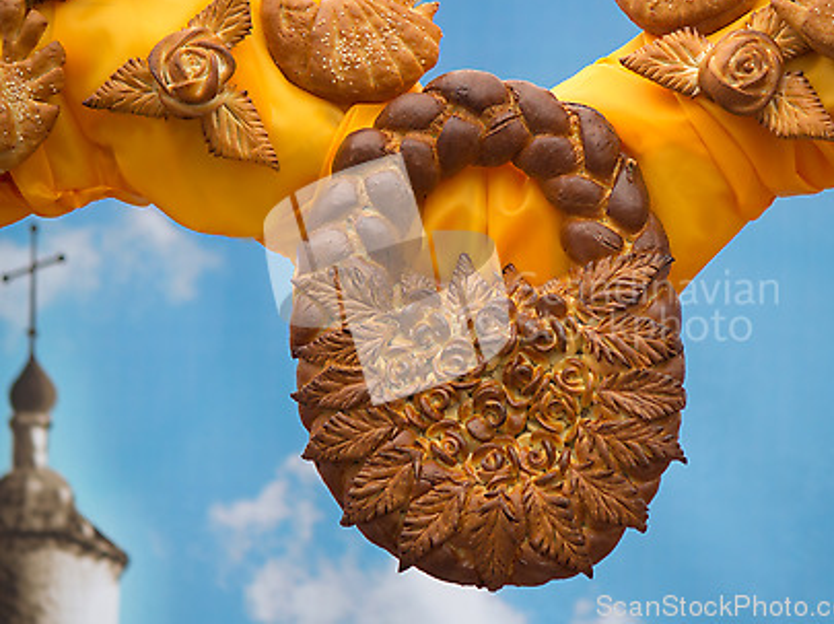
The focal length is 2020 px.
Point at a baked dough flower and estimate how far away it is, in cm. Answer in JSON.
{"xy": [742, 75], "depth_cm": 149.6}
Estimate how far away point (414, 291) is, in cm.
149.4
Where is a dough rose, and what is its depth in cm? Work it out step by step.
Position in the image: (742, 71)
Endpoints: (719, 104), (769, 38)
Apparent span = √((769 − 719)² + (104 − 38)²) = 83 px
Physical span ≈ 6.1 cm
Depth = focal length × physical span / apparent span = 2020 × 6.1 / 83 = 148.5 cm
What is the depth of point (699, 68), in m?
1.519
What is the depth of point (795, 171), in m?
1.574
